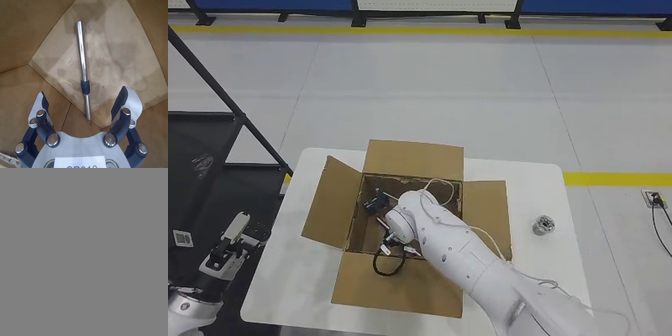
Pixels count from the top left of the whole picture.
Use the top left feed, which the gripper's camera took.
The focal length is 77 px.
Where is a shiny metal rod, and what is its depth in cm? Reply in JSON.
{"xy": [80, 52], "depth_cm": 14.6}
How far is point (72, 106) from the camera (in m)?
0.21
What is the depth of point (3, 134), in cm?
8.5
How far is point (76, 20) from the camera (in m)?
0.13
